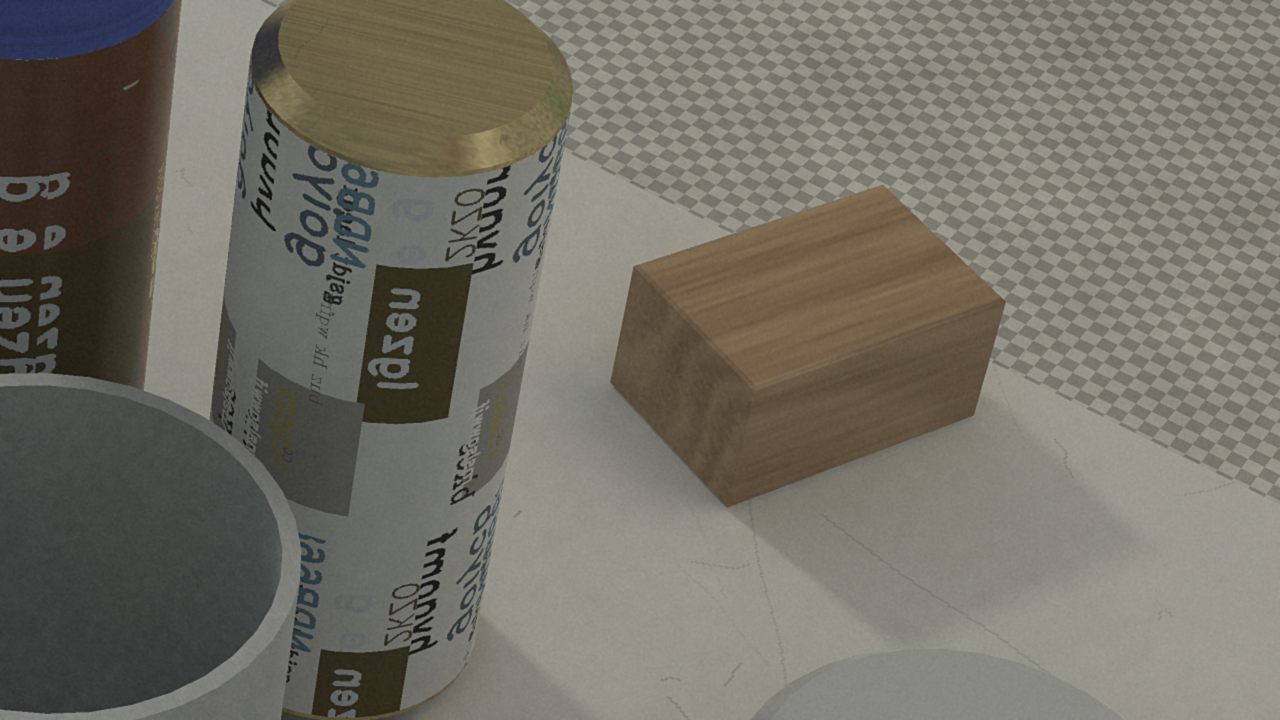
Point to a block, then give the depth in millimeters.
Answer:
(805, 343), 754 millimeters

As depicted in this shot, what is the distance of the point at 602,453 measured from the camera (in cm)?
76.9

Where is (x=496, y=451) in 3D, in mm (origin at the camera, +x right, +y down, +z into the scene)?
(-25, 16, 673)

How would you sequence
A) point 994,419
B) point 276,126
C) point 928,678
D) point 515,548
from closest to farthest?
point 276,126 → point 928,678 → point 515,548 → point 994,419

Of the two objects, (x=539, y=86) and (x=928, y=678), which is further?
(x=928, y=678)

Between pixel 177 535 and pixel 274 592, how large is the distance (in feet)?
0.11

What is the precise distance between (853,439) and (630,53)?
129.3cm

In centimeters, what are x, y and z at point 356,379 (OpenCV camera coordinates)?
(-4.7, 0.3, 64.4)

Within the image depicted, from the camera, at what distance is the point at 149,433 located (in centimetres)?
63.9

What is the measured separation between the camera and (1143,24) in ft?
7.05

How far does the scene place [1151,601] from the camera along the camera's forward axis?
761mm

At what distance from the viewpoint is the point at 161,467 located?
642 millimetres

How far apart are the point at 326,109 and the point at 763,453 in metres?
0.17

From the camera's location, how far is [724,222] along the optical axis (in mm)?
1956

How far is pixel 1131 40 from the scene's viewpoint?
2.13 m

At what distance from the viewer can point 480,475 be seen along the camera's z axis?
67.2 centimetres

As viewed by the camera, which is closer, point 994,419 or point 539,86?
point 539,86

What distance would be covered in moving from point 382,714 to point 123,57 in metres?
0.13
